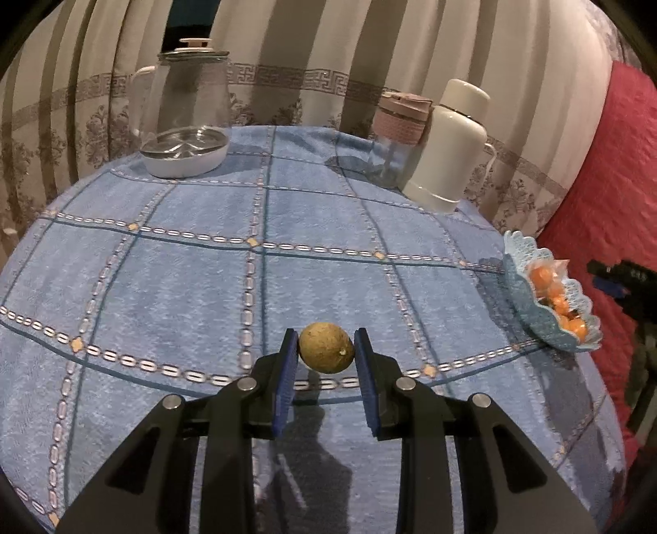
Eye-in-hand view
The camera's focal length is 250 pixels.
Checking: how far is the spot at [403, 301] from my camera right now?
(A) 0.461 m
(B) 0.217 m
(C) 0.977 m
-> (B) 0.217 m
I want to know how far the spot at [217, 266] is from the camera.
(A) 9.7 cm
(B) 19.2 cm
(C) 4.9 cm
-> (B) 19.2 cm
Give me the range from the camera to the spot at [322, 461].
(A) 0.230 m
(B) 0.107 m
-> (B) 0.107 m
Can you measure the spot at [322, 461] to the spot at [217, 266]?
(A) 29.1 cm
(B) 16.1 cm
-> (B) 16.1 cm
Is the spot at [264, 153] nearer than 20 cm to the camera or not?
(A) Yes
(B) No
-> (B) No
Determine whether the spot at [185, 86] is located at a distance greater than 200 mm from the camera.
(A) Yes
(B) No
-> (A) Yes
